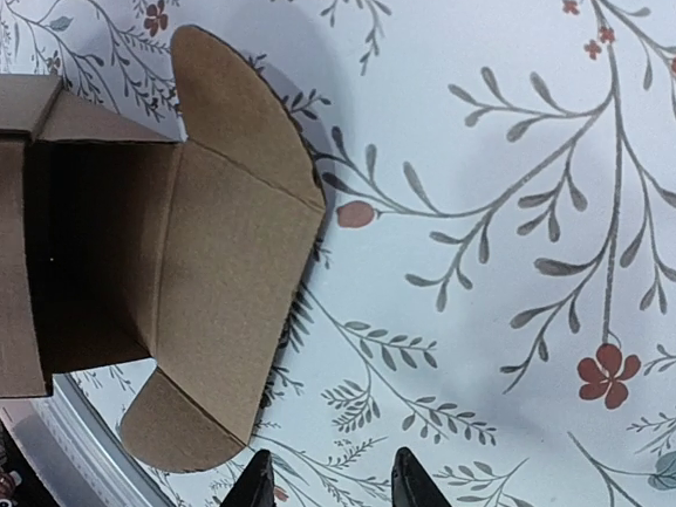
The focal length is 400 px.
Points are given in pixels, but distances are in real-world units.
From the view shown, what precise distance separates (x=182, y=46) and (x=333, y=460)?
0.504 feet

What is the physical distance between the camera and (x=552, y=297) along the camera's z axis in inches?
3.40

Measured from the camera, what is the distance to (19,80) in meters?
0.131

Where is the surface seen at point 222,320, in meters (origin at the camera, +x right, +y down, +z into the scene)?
(-0.040, 0.023, 0.132)

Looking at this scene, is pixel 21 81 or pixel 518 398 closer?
pixel 518 398

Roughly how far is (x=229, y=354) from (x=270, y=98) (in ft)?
0.286

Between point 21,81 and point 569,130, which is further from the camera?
point 21,81

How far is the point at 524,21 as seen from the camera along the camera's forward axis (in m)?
0.072

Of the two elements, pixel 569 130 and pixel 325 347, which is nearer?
pixel 569 130

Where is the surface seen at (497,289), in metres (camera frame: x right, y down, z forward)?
(0.039, 0.009, 0.092)

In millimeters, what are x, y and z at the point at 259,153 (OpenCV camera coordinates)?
(-22, -28, 109)

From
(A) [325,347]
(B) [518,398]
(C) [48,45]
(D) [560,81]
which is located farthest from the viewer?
(C) [48,45]

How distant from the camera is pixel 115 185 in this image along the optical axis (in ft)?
0.483

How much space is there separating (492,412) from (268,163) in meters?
0.094

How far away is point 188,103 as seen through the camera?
0.116 meters

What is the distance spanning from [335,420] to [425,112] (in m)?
0.100

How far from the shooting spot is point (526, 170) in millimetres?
82

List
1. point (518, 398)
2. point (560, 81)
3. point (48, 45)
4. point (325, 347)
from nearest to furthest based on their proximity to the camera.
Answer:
point (560, 81) < point (518, 398) < point (325, 347) < point (48, 45)

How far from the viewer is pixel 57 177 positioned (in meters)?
0.173

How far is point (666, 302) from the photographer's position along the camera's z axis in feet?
0.239

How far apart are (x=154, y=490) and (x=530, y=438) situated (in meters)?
0.278

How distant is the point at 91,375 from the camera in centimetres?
21.2

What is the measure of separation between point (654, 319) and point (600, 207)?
1.24 inches
